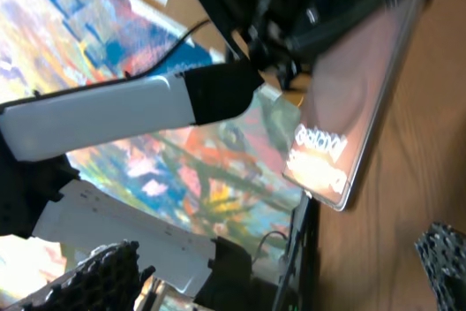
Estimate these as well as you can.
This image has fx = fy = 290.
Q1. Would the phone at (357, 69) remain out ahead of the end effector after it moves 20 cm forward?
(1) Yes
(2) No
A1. (2)

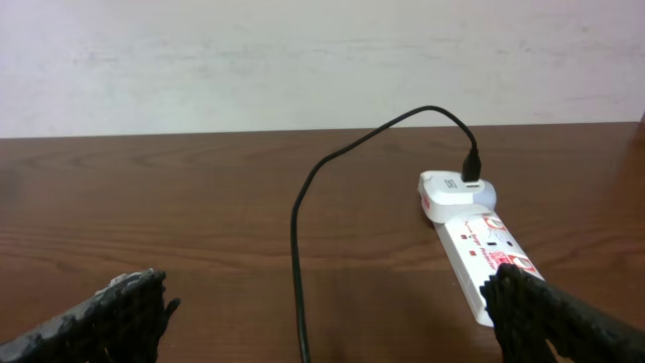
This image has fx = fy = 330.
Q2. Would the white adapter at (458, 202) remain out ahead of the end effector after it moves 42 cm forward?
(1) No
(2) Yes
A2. (1)

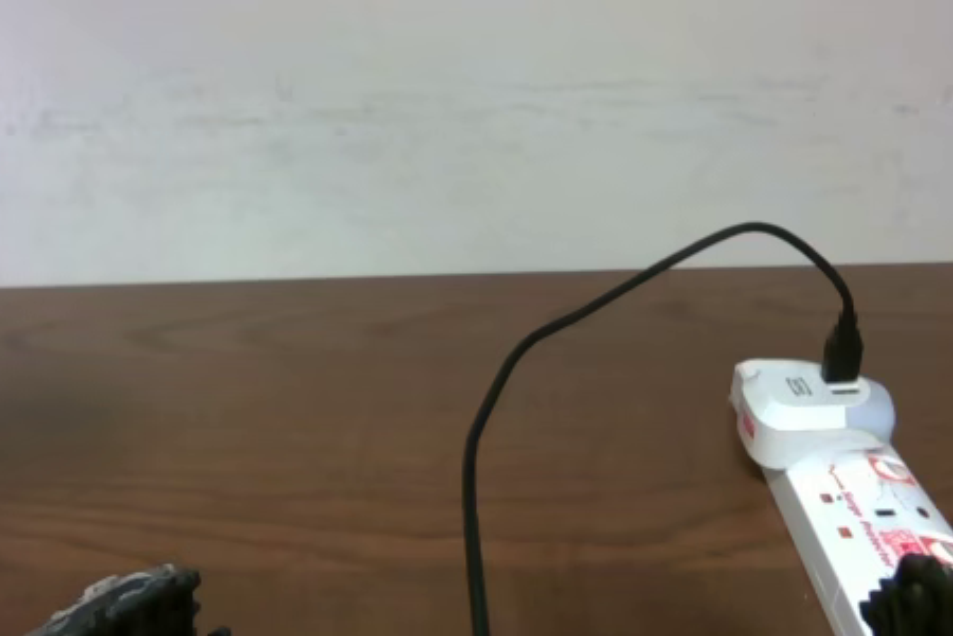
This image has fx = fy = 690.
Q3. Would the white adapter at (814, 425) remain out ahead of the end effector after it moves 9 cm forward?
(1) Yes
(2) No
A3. (1)

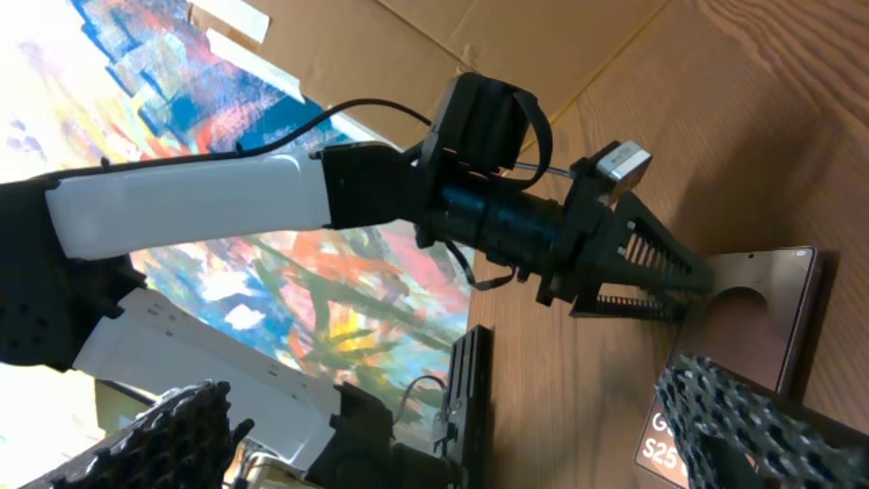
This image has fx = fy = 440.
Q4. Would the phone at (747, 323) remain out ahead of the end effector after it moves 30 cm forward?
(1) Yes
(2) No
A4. (2)

